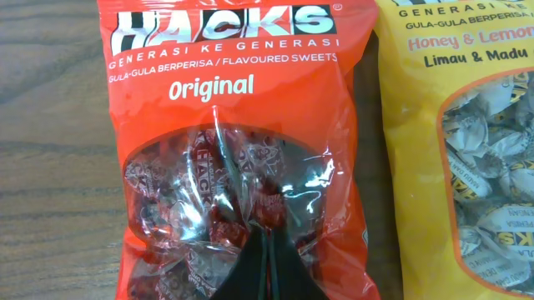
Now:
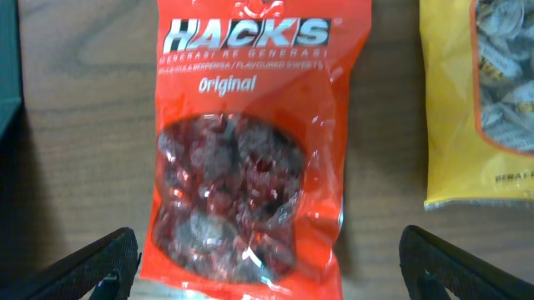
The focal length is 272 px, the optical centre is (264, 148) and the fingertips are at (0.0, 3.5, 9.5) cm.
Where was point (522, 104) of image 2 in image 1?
[502, 235]
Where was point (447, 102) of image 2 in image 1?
[422, 223]
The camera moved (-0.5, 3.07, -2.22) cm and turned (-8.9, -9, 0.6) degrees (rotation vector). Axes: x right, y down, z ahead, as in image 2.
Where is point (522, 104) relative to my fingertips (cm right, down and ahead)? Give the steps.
Match in image 1: (502, 235)
Lens distortion: small
Without the rotation = (502, 235) rotated by (8.9, 9, -0.6) degrees = (579, 198)
Disparity in y = 198 - 104 = 94 px
Pixels from centre = 198 - 148 = 50 px
Depth = (focal length * move down - pixels from centre * move ahead) / disparity = (272 * 3.07 - 50 * (-2.22)) / 94 = (835.04 - (-111)) / 94 = 946.04 / 94 = 10.1 cm
Right of the camera = (x - centre x) * depth / focal length = (522 - 264) * 10.1 / 272 = 9.6 cm
Down from the camera = (y - centre y) * depth / focal length = (104 - 148) * 10.1 / 272 = -1.6 cm
From the fingertips = (right, down, depth) - fingertips = (9.6, -1.6, 10.1) - (0.0, 3.5, 9.5) = (9.6, -5.1, 0.6) cm
Would closing now pinch that exact spot? no
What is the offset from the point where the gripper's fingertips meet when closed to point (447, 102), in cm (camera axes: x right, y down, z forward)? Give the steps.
Match in image 1: (422, 223)
Lens distortion: small
Without the rotation = (422, 223) rotated by (8.9, 9, -0.6) degrees = (480, 183)
Disparity in y = 183 - 102 = 81 px
Pixels from centre = 183 - 148 = 35 px
Depth = (focal length * move down - pixels from centre * move ahead) / disparity = (272 * 3.07 - 35 * (-2.22)) / 81 = (835.04 - (-77.7)) / 81 = 912.74 / 81 = 11.3 cm
Right of the camera = (x - centre x) * depth / focal length = (447 - 264) * 11.3 / 272 = 7.6 cm
Down from the camera = (y - centre y) * depth / focal length = (102 - 148) * 11.3 / 272 = -1.9 cm
From the fingertips = (right, down, depth) - fingertips = (7.6, -1.9, 11.3) - (0.0, 3.5, 9.5) = (7.6, -5.4, 1.8) cm
Would closing now pinch that exact spot? no
